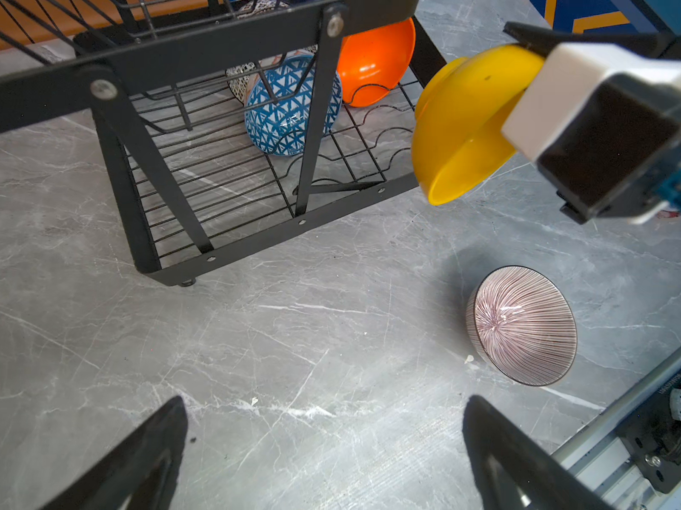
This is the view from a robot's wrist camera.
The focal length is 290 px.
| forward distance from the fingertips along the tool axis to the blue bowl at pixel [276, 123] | 13.1 inches |
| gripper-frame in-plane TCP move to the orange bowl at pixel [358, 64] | right 1.5 inches and up 4.9 inches |
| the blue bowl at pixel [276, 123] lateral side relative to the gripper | left |
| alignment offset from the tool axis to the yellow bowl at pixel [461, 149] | right 3.2 inches and up 2.4 inches |
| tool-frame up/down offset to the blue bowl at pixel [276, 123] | up 2.3 inches |
